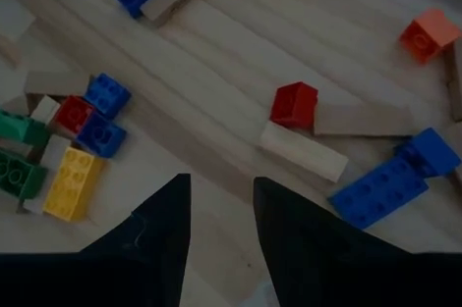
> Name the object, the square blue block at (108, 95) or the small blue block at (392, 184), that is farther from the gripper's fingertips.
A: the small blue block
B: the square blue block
B
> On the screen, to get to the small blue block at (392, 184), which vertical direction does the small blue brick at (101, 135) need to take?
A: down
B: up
A
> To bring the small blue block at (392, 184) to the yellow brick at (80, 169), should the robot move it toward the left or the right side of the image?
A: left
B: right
A
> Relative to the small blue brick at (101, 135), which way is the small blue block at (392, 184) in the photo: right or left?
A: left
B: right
B
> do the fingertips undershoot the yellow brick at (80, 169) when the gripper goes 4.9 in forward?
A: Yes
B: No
A
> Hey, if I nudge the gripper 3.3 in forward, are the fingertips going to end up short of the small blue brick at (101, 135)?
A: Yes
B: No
A
